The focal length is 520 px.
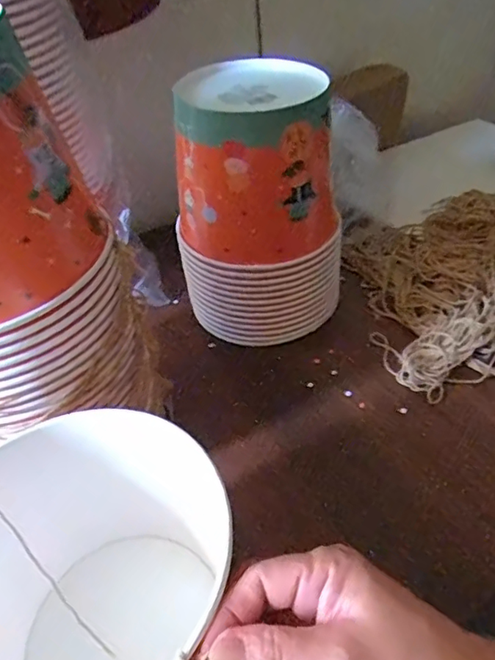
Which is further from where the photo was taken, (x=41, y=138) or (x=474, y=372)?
(x=474, y=372)

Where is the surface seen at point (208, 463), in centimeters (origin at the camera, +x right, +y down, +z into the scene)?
(-2.2, 7.3, 28.9)

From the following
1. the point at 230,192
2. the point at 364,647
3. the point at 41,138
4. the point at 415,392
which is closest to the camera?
the point at 364,647

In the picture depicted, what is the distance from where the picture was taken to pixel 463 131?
35.58 inches

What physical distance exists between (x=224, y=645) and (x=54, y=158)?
0.258 m

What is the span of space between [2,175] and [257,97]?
0.258 metres

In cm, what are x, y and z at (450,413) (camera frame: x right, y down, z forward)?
(18.1, 7.4, 46.6)

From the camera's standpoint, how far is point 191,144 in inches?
17.13

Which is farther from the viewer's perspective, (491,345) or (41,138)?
(491,345)

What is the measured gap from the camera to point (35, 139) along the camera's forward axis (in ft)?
0.912

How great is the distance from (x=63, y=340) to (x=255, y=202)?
199mm

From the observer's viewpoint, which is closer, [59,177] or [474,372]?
[59,177]

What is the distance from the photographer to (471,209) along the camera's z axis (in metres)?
0.633

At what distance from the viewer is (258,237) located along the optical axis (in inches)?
18.24

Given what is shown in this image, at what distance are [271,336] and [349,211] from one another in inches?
10.69

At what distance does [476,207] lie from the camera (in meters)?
0.631

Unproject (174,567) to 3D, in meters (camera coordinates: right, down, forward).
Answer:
(-0.053, 0.173, 0.382)

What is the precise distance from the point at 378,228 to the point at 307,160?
25.7 cm

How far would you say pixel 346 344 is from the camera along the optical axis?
0.543m

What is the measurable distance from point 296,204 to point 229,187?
6.1 cm

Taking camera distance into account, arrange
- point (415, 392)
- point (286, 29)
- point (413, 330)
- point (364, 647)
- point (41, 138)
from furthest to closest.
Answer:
point (286, 29)
point (413, 330)
point (415, 392)
point (41, 138)
point (364, 647)

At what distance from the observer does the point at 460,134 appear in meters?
0.904

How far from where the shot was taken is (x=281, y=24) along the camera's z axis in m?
0.877
